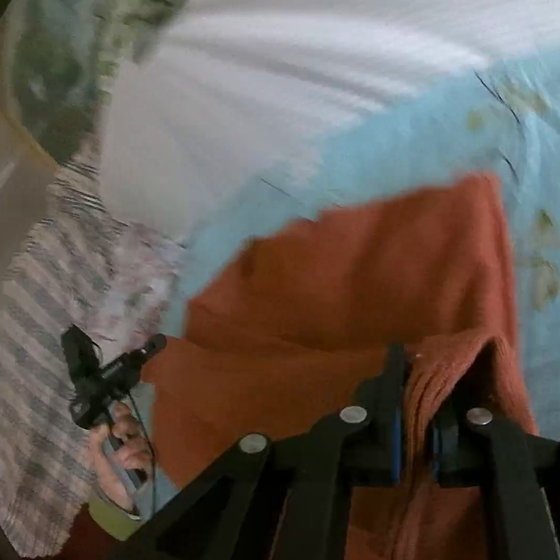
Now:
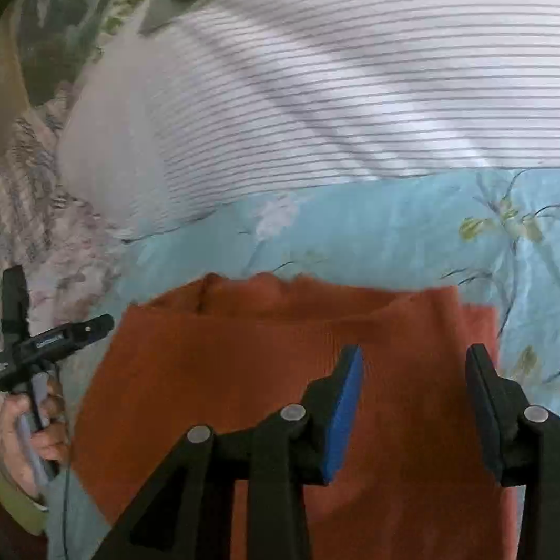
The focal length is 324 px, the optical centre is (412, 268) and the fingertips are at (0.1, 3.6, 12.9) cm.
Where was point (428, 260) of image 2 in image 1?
[441, 157]
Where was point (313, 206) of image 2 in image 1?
[331, 149]
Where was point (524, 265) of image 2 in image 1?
[531, 134]
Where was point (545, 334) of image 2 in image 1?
[559, 192]
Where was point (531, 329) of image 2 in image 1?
[544, 191]
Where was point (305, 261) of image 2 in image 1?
[330, 198]
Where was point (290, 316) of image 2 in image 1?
[322, 250]
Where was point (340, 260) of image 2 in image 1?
[360, 187]
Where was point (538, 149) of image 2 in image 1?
[528, 30]
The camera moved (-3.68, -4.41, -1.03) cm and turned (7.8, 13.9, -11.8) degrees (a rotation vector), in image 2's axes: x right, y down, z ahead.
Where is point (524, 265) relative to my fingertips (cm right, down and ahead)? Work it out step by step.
Match in image 1: (531, 134)
Lens distortion: too large to triangulate
Estimated depth ≈ 21.8 cm
Right of the camera ≈ 7.9 cm
Down from the camera ≈ -0.2 cm
Offset = (right, down, depth) − fingertips = (7.9, -0.2, 21.8) − (0.1, 3.6, 12.9) = (7.8, -3.8, 8.9) cm
Between the fingers? no
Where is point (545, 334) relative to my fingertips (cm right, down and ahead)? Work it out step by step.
Match in image 1: (559, 192)
Lens distortion: too large to triangulate
Estimated depth ≈ 18.0 cm
Right of the camera ≈ 8.0 cm
Down from the camera ≈ 4.0 cm
Offset = (right, down, depth) − fingertips = (8.0, 4.0, 18.0) − (0.1, 3.6, 12.9) = (7.9, 0.4, 5.1) cm
Between the fingers? no
